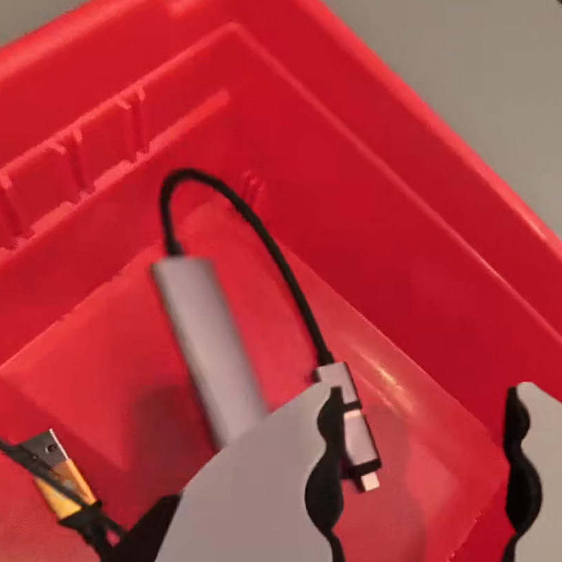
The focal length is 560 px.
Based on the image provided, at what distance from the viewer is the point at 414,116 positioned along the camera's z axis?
0.19m

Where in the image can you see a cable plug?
(60, 477)

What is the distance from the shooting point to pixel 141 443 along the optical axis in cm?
22.5

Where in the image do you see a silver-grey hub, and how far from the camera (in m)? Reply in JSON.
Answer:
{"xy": [208, 333], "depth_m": 0.219}

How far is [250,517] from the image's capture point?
87mm

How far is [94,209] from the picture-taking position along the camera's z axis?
0.706 feet

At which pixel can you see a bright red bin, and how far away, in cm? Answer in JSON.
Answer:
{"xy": [413, 218], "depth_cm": 20.9}

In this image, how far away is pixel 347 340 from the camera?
258 mm

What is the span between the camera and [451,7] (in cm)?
36.3
